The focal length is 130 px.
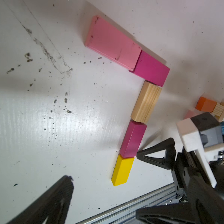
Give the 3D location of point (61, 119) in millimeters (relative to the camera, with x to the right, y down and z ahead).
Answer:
(-59, 9, 163)

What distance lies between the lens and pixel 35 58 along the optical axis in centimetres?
13.0

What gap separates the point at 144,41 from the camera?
6.41 inches

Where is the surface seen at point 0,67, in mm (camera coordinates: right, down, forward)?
(-95, -36, 125)

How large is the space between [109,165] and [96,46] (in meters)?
0.181

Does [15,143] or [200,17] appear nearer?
[15,143]

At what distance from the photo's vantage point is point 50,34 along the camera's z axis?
0.127m

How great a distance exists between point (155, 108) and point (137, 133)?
55mm

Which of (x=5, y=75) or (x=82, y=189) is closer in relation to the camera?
(x=5, y=75)

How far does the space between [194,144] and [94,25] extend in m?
0.165

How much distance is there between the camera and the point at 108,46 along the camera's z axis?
13.5 centimetres

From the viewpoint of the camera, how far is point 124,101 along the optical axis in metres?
0.188

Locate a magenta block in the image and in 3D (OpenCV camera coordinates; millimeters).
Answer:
(150,69), at (54, -55, 166)

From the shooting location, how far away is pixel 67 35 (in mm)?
131

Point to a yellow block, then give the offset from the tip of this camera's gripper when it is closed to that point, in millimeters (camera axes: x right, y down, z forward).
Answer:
(122,170), offset (5, 51, 135)

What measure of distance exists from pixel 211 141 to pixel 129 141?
0.117m

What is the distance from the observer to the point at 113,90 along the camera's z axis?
173mm

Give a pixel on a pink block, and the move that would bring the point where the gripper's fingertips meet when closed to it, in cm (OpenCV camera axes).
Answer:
(112,41), offset (-1.4, -12.0, 4.0)

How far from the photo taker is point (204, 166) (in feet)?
0.485

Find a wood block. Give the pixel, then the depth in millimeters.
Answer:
(145,101), 188 millimeters
